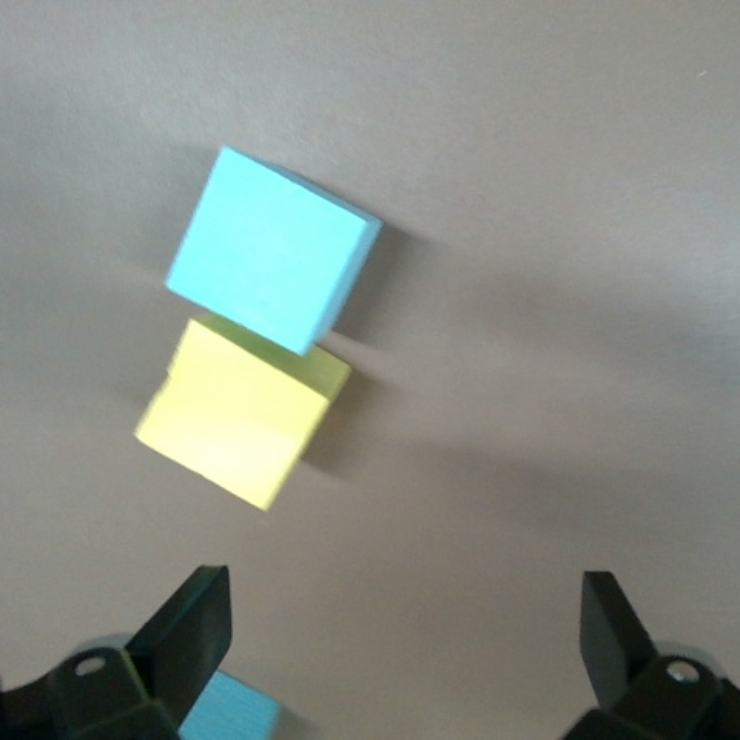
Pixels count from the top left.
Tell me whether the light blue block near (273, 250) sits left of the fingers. Yes
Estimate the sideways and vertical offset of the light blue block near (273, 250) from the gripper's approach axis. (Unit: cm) Left: 5.5 cm, up: 10.4 cm
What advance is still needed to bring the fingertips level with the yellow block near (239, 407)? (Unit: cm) 8.5 cm
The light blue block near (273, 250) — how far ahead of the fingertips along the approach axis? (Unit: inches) 2.9 in
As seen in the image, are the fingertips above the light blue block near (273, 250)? No
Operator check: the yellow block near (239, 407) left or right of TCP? Left
